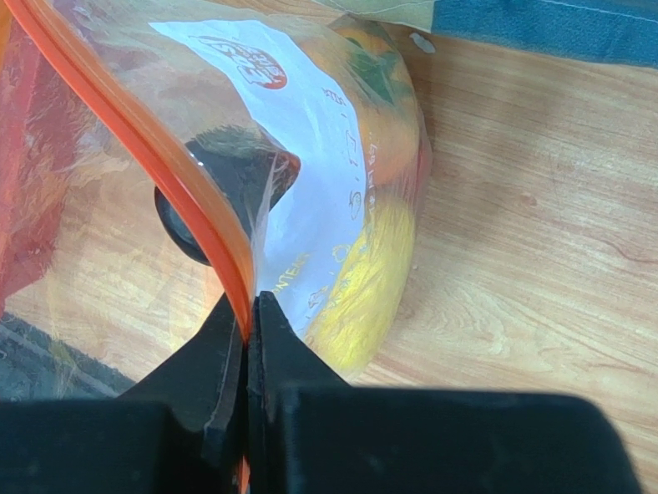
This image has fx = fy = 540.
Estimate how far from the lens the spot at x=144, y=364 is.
45.2 centimeters
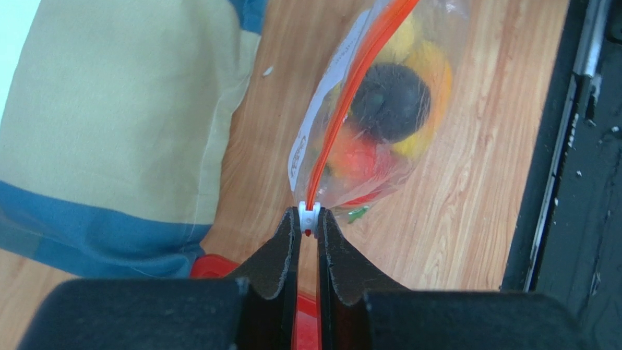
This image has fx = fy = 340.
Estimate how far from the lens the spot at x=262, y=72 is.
39.1 centimeters
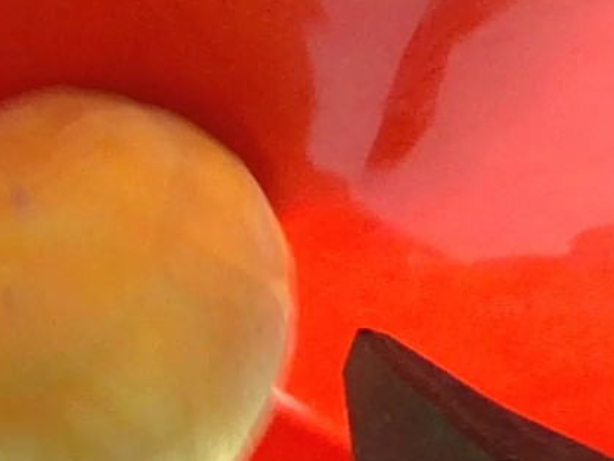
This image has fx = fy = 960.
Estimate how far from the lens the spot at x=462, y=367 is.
20.0 centimeters
